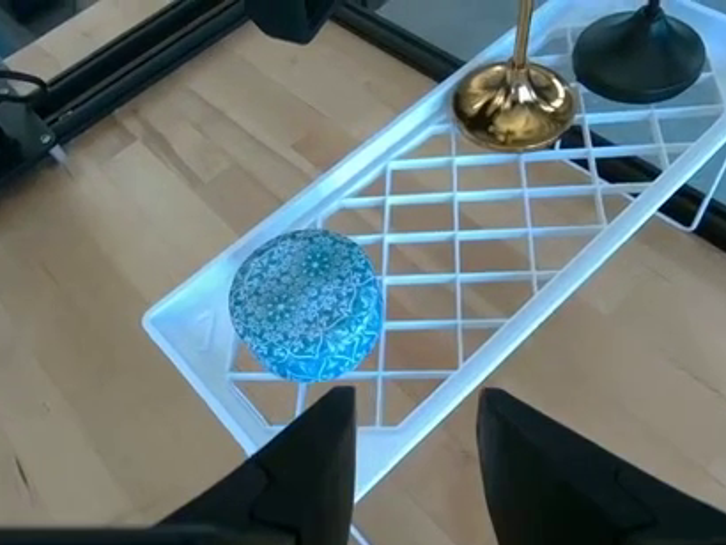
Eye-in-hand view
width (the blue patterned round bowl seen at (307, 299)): 6 centimeters
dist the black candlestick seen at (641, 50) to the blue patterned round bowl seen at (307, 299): 23 centimeters
